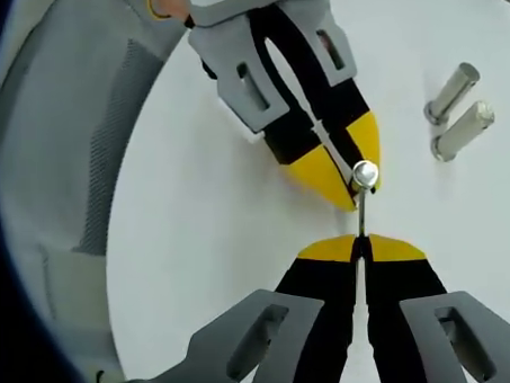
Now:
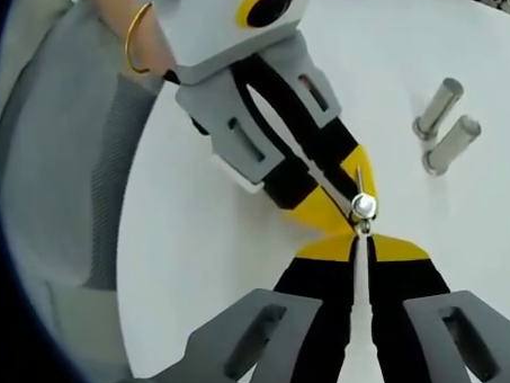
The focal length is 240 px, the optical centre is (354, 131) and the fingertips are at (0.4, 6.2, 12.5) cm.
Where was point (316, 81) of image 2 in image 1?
[335, 39]
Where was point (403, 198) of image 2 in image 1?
[408, 181]
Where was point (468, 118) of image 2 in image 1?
[483, 105]
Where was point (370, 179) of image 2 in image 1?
[376, 148]
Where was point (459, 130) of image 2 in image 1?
[471, 117]
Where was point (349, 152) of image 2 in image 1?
[358, 116]
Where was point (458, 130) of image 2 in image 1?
[471, 116]
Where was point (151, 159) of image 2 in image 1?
[158, 114]
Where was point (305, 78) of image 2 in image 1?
[323, 34]
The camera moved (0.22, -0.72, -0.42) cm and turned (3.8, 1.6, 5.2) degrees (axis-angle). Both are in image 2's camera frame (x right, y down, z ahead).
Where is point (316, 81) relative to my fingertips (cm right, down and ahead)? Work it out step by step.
Same point in image 1: (335, 39)
Lens distortion: too large to triangulate
Estimated depth ≈ 14.2 cm
Right of the camera = (x - centre x) × depth / focal length = (316 - 354) × 14.2 / 240 = -2.2 cm
Down from the camera = (y - centre y) × depth / focal length = (81 - 131) × 14.2 / 240 = -3.0 cm
From the fingertips = (right, down, depth) - fingertips = (-2.2, -3.0, 14.2) - (0.4, 6.2, 12.5) = (-2.6, -9.2, 1.7) cm
Between the fingers? no
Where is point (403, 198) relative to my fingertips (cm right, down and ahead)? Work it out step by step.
Same point in image 1: (408, 181)
Lens distortion: small
With the camera's turn undone = (408, 181) rotated by (-3.8, -1.6, -5.2) degrees = (407, 193)
Parallax in y = 193 - 198 = -5 px, too small to triangulate
Estimated depth ≈ 19.0 cm
Right of the camera ≈ 4.1 cm
Down from the camera ≈ 5.6 cm
From the fingertips = (right, down, depth) - fingertips = (4.1, 5.6, 19.0) - (0.4, 6.2, 12.5) = (3.7, -0.6, 6.5) cm
Between the fingers? no
